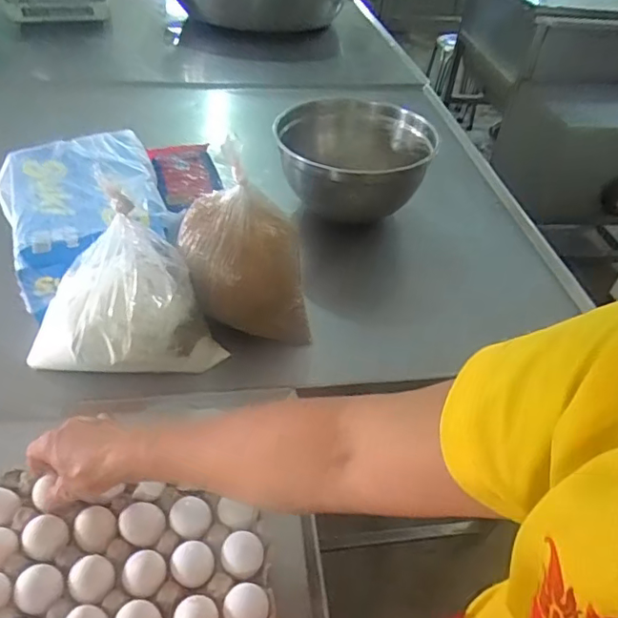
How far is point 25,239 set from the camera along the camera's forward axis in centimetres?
78.1

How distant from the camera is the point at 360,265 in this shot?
0.97 metres

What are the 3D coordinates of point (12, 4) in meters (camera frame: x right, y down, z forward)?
(-0.928, -0.955, 1.671)

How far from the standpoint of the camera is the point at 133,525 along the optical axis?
542mm

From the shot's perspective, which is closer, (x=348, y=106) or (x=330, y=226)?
(x=330, y=226)

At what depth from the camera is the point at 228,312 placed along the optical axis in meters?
0.79

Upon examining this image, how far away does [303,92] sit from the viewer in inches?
64.13

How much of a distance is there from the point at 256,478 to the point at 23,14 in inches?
73.22

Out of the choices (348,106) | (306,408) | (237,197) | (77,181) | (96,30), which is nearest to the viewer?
(306,408)

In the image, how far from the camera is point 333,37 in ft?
7.04

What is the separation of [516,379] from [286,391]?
49.8cm

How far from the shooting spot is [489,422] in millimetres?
283

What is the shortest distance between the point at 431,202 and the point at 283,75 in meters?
0.79

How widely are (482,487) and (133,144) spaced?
93.2 cm

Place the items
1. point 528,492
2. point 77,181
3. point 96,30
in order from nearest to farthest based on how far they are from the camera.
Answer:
point 528,492
point 77,181
point 96,30

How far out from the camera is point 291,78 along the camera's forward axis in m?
1.64

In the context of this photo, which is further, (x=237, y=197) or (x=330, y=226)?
(x=330, y=226)

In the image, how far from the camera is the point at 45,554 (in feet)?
1.73

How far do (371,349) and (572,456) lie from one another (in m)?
0.73

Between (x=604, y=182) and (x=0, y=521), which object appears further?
(x=604, y=182)

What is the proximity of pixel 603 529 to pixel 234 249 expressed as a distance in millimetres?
616

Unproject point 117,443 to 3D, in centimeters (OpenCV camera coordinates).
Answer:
(-17.7, 12.5, 49.4)

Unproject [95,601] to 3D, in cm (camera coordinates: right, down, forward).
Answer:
(-20.2, 27.7, 50.5)
